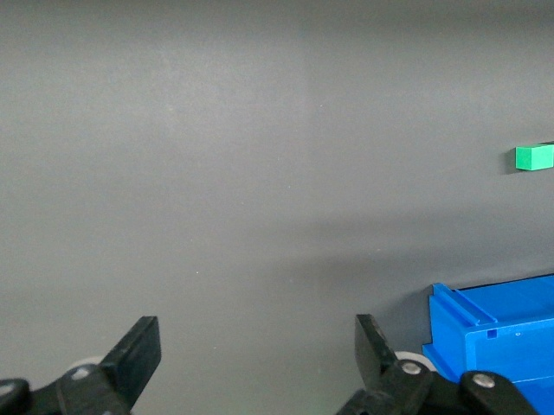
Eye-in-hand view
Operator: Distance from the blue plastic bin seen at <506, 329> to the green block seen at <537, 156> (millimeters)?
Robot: Approximately 272 millimetres
